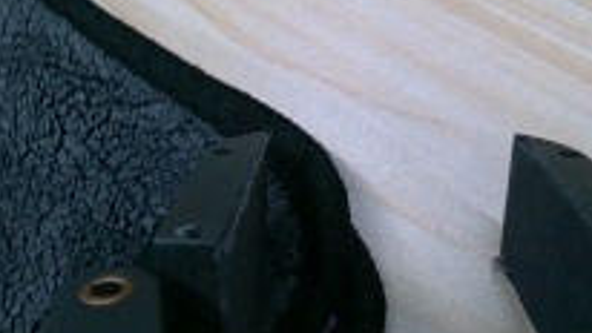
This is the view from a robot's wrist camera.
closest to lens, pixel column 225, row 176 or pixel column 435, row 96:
Pixel column 225, row 176.
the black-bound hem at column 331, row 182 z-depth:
11.4 centimeters.
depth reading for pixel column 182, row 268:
6.8 centimeters.
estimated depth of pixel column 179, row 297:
6.9 centimeters.
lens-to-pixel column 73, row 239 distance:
10.9 centimeters.
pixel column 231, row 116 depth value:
10.7 centimeters.
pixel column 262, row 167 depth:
9.0 centimeters.
